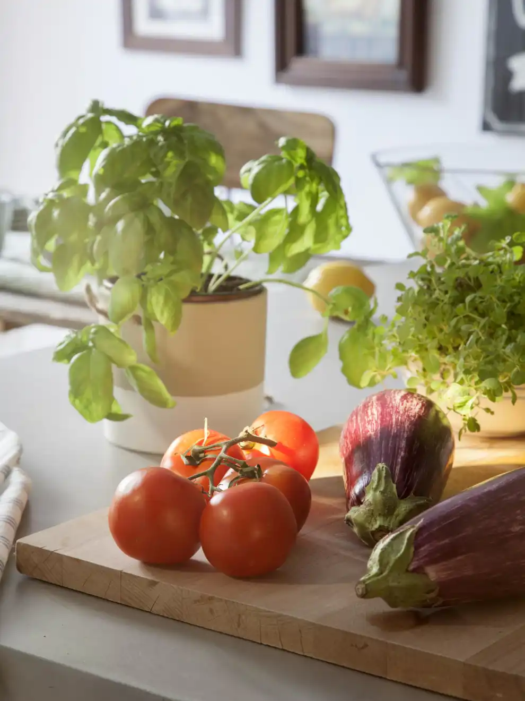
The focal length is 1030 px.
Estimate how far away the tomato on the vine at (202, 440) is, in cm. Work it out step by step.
Edge pixels: (160, 465), (245, 457)
Physical span ~ 6.7 cm
Apparent span = sqrt((245 - 160)**2 + (465 - 457)**2) = 85 px
Depth = focal length * physical span / apparent span = 1030 * 6.7 / 85 = 81.2 cm
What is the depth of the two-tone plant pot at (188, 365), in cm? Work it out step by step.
Edge pixels: (228, 279), (228, 435)
Physical span ~ 15.1 cm
Apparent span = 435 - 279 = 156 px
Depth = focal length * physical span / apparent span = 1030 * 15.1 / 156 = 99.7 cm
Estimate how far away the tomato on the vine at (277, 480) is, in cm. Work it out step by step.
Edge pixels: (227, 471), (308, 516)
Physical span ~ 6.9 cm
Apparent span = sqrt((308 - 227)**2 + (516 - 471)**2) = 93 px
Depth = focal length * physical span / apparent span = 1030 * 6.9 / 93 = 76.4 cm
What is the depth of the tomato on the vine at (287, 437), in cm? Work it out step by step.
Edge pixels: (249, 429), (319, 453)
Physical span ~ 6.4 cm
Apparent span = sqrt((319 - 249)**2 + (453 - 429)**2) = 74 px
Depth = focal length * physical span / apparent span = 1030 * 6.4 / 74 = 89.1 cm
